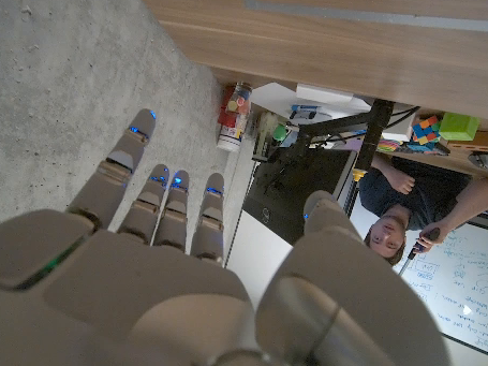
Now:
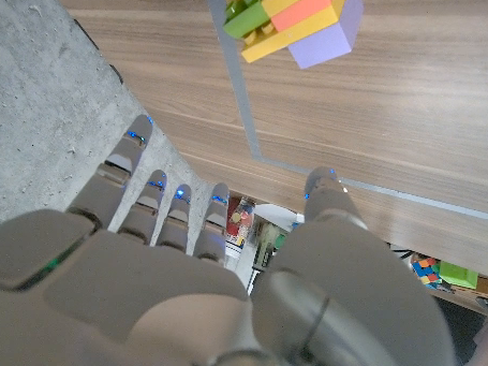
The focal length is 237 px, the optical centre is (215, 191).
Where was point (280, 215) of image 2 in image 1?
[279, 98]
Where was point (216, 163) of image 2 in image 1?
[203, 29]
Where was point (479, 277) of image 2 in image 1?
[479, 130]
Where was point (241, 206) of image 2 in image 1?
[237, 92]
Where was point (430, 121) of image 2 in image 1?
out of view
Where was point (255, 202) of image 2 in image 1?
[252, 85]
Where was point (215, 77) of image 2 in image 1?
out of view
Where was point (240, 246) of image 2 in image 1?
[239, 139]
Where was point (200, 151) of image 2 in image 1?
[183, 14]
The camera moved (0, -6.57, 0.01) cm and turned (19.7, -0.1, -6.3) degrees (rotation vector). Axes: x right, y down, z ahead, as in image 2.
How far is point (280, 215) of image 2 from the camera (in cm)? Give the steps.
In image 1: (279, 98)
Lens distortion: small, but non-square pixels can throw off triangulation
Estimated depth ≈ 93.8 cm
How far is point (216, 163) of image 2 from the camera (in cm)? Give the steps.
In image 1: (203, 29)
Lens distortion: small, but non-square pixels can throw off triangulation
Estimated depth ≈ 57.1 cm
